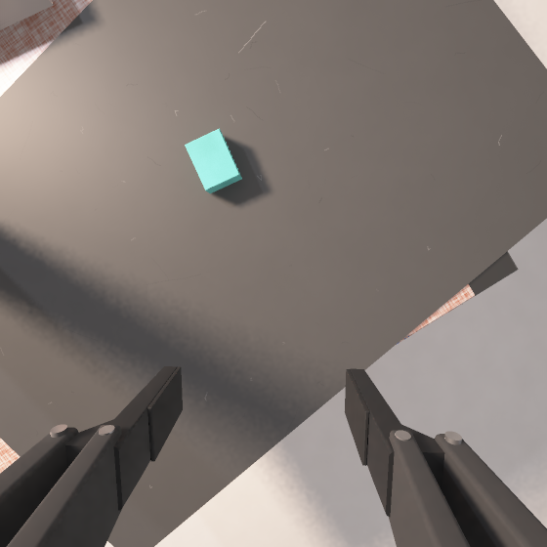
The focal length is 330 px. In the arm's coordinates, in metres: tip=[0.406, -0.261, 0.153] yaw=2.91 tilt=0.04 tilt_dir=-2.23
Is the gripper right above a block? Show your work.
Block: at (213, 161)
Spot straight below the gripper: (269, 314)
Offset right in the picture ~ -0.047 m
Offset up in the picture ~ 0.135 m
Picture right, in the arm's axes = (cos(yaw), sin(yaw)) = (cos(2.91), sin(2.91)) = (-0.973, 0.230)
Picture up, in the arm's axes = (-sin(yaw), cos(yaw)) = (-0.230, -0.973)
Move = offset right * picture right + offset up * picture up = -0.047 * (-0.973, 0.230) + 0.135 * (-0.230, -0.973) = (0.015, -0.142) m
Target = tip + move = (0.406, -0.261) + (0.015, -0.142) = (0.421, -0.403) m
Length of the move = sqrt(0.015**2 + (-0.142)**2) = 0.143 m
Lined up (within 0.02 m)? 0.143 >= 0.02, so no
